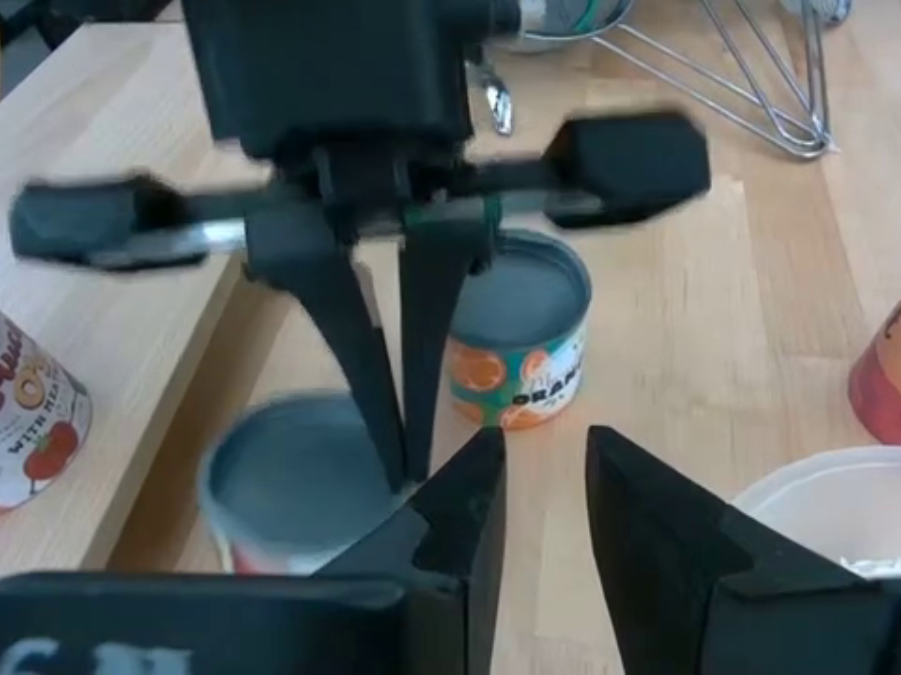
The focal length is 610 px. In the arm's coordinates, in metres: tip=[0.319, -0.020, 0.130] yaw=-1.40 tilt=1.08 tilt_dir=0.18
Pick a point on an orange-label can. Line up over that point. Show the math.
Orange-label can: pixel (519, 347)
Going straight down, the gripper lands at: (525, 658)
Error right in the image ≈ -0.001 m
Error up in the image ≈ 0.087 m
Image right, in the arm's axes = (cos(yaw), sin(yaw)) = (cos(-1.40), sin(-1.40)) = (0.170, -0.985)
Image up, in the arm's axes = (-sin(yaw), cos(yaw)) = (0.985, 0.170)
Move = error right × image right + error up × image up = -0.001 × (0.170, -0.985) + 0.087 × (0.985, 0.170) = (0.086, 0.016) m
Target = tip + move = (0.319, -0.020) + (0.086, 0.016) = (0.405, -0.004) m
Distance to move = √(0.086² + 0.016²) = 0.087 m
Lined up to begin with (within 0.02 m)? 0.087 ≥ 0.02, so no
